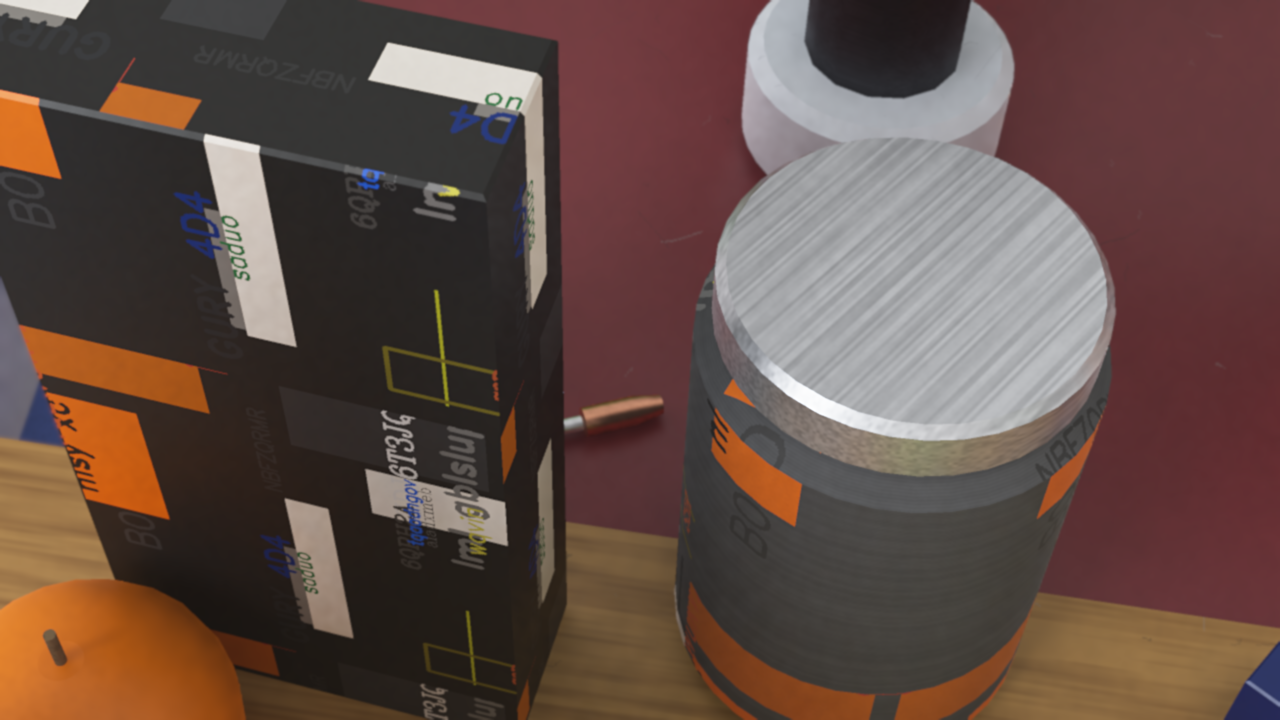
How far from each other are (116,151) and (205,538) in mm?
115

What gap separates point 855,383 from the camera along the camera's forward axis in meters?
0.33

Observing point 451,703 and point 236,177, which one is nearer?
point 236,177

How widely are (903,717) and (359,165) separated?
0.617ft

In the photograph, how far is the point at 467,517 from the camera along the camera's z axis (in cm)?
35.2

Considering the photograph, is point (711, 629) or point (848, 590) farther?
point (711, 629)

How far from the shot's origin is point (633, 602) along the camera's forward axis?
44.5 centimetres

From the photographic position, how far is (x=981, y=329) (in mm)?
339

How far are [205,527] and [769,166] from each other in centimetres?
21.2

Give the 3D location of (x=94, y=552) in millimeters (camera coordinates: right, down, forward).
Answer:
(-133, 47, 451)

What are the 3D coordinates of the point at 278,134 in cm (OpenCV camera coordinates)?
(-5.6, -3.5, 28.8)

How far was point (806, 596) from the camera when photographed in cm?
36.8

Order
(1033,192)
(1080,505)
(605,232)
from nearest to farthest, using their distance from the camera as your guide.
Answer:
(1033,192), (1080,505), (605,232)

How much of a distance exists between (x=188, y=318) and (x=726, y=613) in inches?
5.29

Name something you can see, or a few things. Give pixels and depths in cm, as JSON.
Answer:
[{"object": "jar", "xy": [884, 430], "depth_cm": 32.6}]

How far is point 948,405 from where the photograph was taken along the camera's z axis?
1.077 ft

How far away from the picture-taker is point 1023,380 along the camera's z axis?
1.090 ft

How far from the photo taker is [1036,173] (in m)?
0.54
